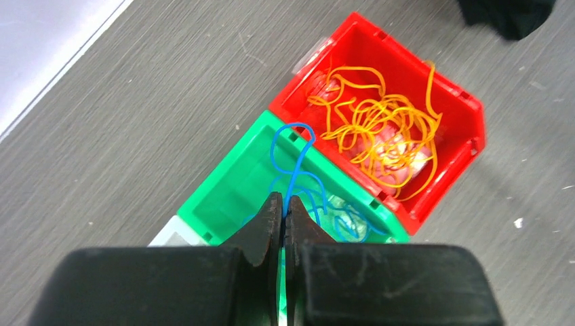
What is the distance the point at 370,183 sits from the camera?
242mm

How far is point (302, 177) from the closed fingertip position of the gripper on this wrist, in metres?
0.172

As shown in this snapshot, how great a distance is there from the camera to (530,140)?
31.6 cm

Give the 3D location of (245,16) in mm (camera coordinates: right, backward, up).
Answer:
(-50, -351, 178)

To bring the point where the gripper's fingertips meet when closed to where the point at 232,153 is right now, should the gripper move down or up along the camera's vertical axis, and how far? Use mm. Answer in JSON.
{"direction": "up", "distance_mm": 27}

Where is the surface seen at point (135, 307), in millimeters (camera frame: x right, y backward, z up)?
(-16, -31, -15)

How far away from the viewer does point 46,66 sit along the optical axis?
1.145 ft

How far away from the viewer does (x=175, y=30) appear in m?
0.354

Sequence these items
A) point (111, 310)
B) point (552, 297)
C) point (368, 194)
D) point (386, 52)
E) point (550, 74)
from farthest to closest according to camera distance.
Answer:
point (550, 74), point (552, 297), point (386, 52), point (368, 194), point (111, 310)

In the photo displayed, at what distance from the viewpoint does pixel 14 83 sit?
0.337m

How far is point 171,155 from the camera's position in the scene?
337mm

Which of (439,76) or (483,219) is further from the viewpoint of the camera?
(483,219)

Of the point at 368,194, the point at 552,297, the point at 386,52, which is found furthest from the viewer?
the point at 552,297

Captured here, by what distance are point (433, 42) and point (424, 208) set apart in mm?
195

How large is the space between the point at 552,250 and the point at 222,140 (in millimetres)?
371

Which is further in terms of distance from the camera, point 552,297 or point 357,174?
point 552,297

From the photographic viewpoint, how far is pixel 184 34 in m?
0.353

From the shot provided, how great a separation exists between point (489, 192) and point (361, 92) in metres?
0.175

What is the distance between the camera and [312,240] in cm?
8.5

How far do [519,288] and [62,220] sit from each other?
507 mm

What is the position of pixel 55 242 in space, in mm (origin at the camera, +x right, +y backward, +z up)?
(-267, -334, -90)

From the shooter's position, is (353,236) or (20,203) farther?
(20,203)

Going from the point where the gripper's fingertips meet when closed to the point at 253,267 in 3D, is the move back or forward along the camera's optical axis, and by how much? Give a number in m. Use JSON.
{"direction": "back", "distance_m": 0.106}

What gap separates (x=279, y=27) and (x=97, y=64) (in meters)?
0.227

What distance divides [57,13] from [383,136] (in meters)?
0.387

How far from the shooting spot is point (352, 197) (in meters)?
0.247

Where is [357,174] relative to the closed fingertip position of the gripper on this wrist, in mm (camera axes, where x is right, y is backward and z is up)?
(60, -94, 10)
